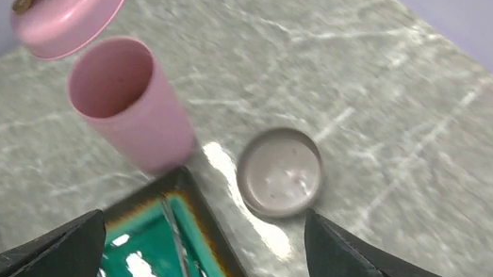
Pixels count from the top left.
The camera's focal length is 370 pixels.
Align with the teal plate at pixel (139, 269): left or right? Answer: Looks like left.
whats the distance to the grey lid at pixel (280, 167) from the gripper fingers
Measure in centimetres. No need to be exact. Answer: Roughly 35 cm.
tcp to the pink lid at pixel (67, 16) along the approach axis, how far
Measure in centimetres. No need to be exact. Answer: Estimated 18 cm.
